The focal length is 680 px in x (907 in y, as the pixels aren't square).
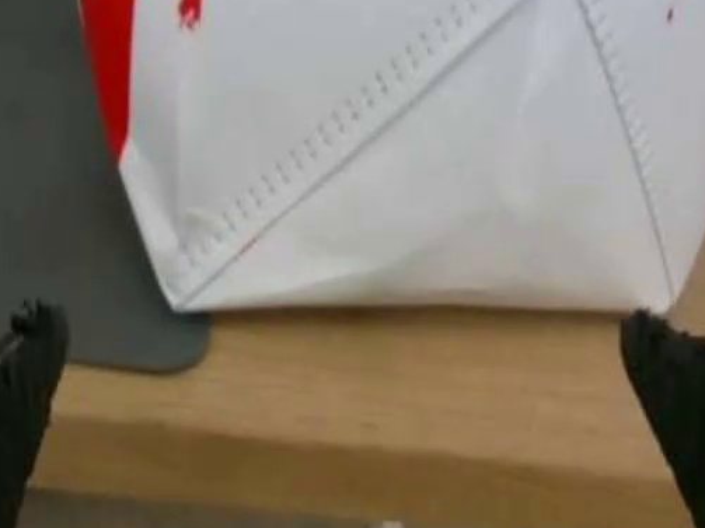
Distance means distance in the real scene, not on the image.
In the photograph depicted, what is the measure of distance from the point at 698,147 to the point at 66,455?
21.9 cm

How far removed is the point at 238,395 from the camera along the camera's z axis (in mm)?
200

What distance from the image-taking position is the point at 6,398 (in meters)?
0.098

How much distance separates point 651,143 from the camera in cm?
23.7

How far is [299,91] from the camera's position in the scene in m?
0.203

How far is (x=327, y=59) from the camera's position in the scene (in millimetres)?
201

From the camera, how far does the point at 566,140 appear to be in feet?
0.741

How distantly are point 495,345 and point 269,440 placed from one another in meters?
0.095

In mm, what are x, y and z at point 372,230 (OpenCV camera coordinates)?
(6, -8, 220)

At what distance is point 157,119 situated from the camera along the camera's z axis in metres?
0.209

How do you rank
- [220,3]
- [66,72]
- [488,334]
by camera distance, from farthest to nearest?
[66,72] → [488,334] → [220,3]

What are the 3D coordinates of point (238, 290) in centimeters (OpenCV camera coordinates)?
(-3.7, 0.7, 21.7)

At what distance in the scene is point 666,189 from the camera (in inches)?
9.72

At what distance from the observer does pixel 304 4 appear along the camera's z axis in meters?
0.196

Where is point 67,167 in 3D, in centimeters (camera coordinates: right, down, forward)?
(-11.9, -3.0, 27.8)

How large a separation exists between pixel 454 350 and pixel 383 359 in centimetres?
2.7

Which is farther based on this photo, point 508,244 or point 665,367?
point 508,244

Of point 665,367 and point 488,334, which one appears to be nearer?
point 665,367

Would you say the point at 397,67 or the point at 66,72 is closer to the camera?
the point at 397,67

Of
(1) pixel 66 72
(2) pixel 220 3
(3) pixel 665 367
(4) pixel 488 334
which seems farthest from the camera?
(1) pixel 66 72

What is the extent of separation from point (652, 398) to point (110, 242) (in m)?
0.187

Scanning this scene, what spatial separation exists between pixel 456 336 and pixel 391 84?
7.5 centimetres

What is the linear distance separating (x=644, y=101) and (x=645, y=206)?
0.099 ft
